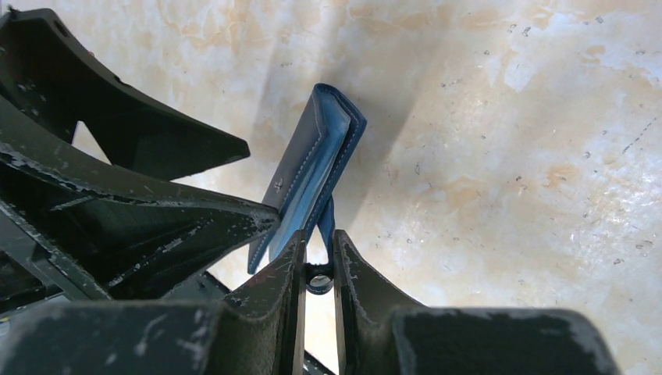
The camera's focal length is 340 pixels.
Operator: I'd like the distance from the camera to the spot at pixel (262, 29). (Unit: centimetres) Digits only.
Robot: 23.4
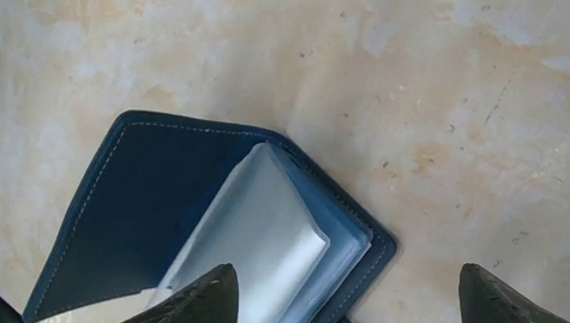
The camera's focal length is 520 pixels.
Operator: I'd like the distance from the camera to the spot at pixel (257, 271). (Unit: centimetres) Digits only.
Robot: 22.6
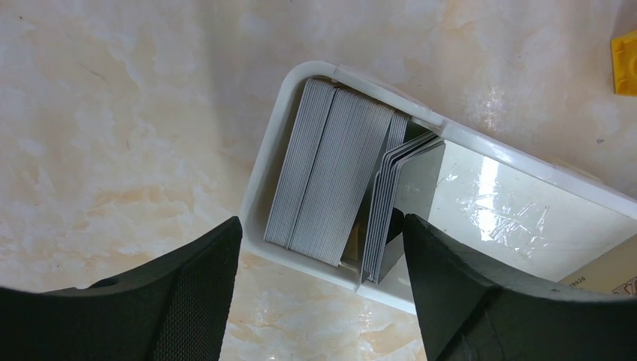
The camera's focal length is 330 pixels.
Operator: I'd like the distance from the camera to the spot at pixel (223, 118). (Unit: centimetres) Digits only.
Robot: 20.3
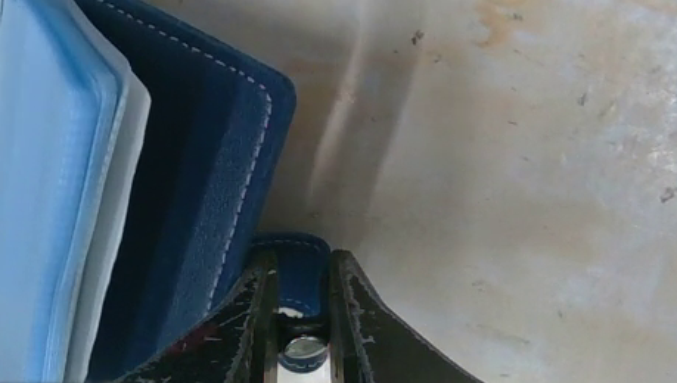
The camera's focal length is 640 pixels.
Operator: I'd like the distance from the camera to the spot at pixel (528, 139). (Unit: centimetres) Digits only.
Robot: 13.4
